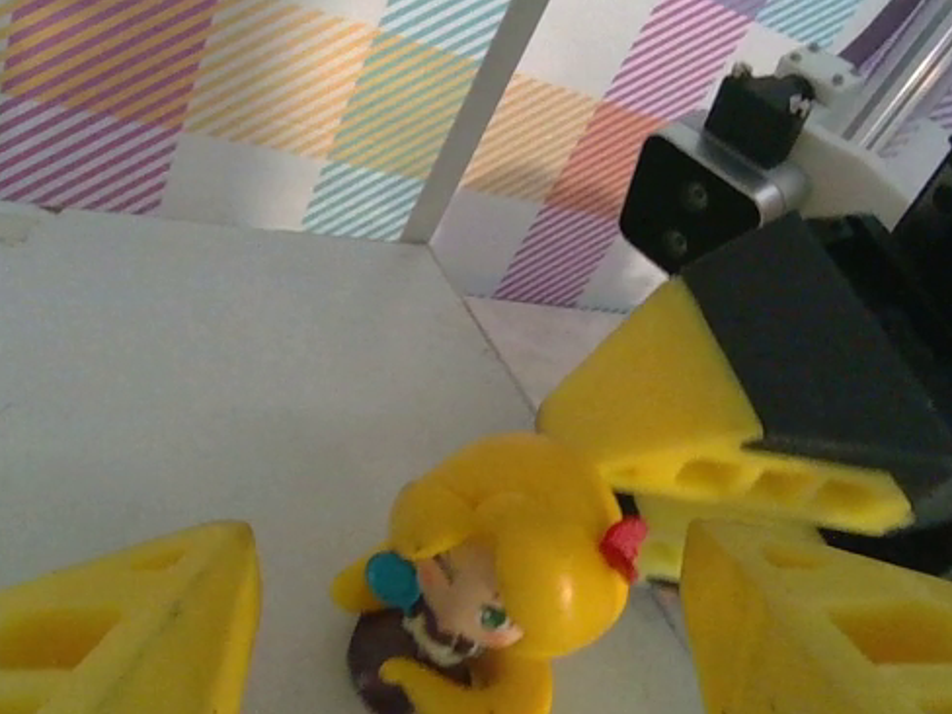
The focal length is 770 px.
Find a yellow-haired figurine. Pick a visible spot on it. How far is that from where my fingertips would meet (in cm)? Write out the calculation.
Where the fingertips would meet: pixel (469, 565), depth: about 9.3 cm
Yellow-haired figurine: pixel (502, 570), depth: about 10.4 cm
Forward = object depth - fingertip depth = 10.4 - 9.3 = 1.1 cm
Right of the fingertips: about 0.5 cm
Down from the fingertips: about 0.5 cm
Total distance = sqrt(forward^2 + right^2 + down^2) = sqrt(1.1^2 + 0.5^2 + 0.5^2) = 1.3 cm
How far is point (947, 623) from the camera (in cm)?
6.7
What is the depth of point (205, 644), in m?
0.077
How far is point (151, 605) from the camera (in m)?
0.069
